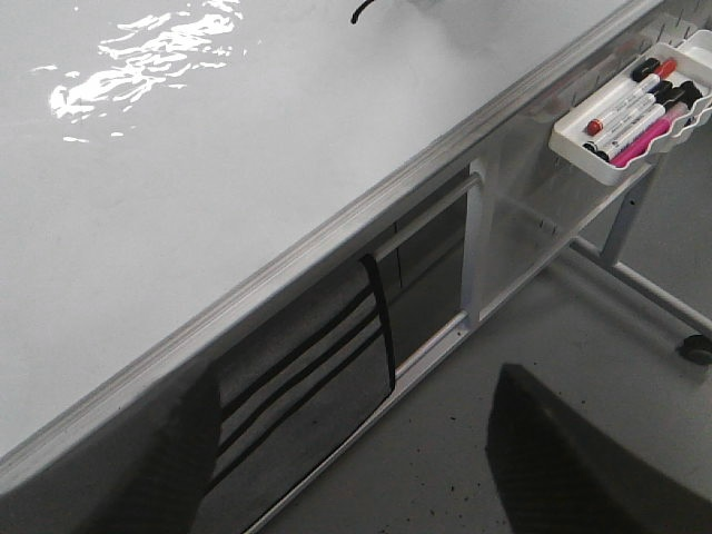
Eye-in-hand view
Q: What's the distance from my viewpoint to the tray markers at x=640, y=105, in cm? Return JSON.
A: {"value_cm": 59.1}
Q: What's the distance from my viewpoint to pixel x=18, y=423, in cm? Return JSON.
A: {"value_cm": 28.2}
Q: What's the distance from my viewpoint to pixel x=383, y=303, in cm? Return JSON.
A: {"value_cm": 51.6}
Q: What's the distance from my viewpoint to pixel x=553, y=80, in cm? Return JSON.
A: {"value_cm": 41.8}
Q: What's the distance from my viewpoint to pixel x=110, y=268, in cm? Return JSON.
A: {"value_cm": 29.0}
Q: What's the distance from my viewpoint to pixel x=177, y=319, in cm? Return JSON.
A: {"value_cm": 31.4}
